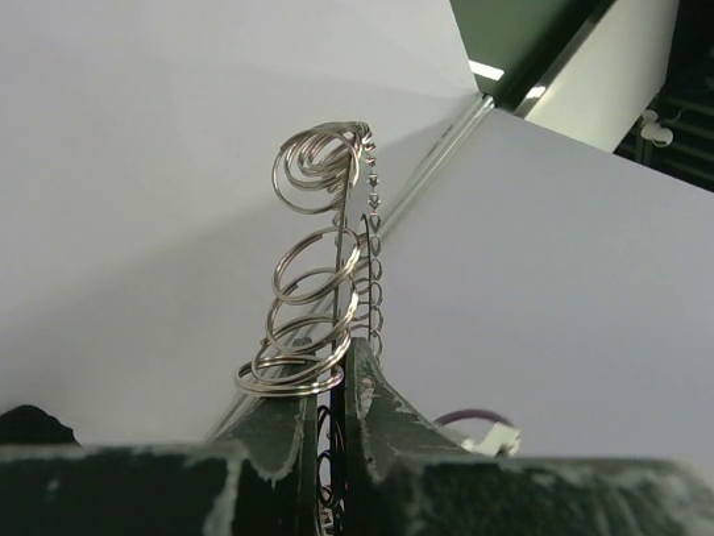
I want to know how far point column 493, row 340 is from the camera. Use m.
Roughly 0.880 m.
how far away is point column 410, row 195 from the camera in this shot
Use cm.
It's roughly 105.3 cm from the lens.
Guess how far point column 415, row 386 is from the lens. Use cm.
Approximately 88.3 cm.
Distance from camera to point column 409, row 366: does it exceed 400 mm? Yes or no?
Yes
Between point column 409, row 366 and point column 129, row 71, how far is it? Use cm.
Straight line: 62.1 cm.
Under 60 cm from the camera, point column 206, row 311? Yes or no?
No
